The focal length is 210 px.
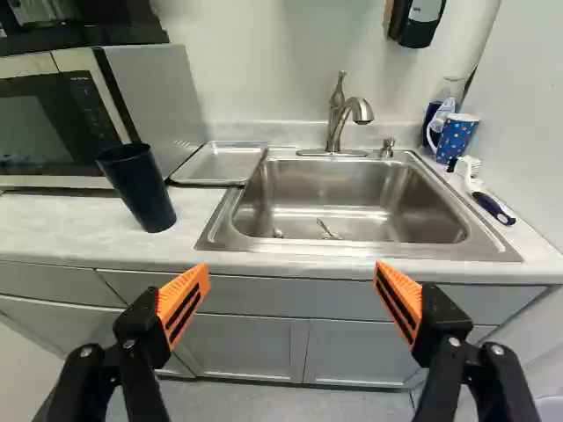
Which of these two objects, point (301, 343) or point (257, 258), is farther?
point (301, 343)

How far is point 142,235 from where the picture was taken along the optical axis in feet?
1.54

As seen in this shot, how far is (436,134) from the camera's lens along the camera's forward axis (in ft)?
2.35

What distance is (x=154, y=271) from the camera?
0.44m

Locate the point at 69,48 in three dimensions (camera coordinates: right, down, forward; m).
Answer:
(-0.409, -0.320, 0.367)

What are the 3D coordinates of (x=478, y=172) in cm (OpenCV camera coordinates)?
(56.7, -14.4, 62.2)

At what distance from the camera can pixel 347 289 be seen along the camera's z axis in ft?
1.43

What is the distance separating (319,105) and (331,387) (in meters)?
1.17

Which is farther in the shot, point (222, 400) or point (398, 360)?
point (222, 400)

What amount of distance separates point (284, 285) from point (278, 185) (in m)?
0.46

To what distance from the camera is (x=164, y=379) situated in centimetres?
94.1

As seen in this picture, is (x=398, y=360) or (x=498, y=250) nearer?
(x=498, y=250)

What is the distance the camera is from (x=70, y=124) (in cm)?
44.4

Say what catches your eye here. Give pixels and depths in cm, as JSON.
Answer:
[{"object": "shallow metal tray", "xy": [220, 164], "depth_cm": 72.2}, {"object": "brush", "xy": [483, 197], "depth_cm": 51.4}, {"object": "microwave", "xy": [66, 119], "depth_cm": 43.8}, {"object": "steel sink", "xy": [352, 201], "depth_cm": 82.6}, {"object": "faucet", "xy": [337, 119], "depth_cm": 67.0}, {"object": "dark blue cup", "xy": [140, 186], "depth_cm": 39.2}]

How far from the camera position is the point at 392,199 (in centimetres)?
78.3

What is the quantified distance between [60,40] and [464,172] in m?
1.03

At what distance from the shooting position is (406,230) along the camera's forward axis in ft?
2.34

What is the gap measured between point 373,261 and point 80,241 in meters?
0.62
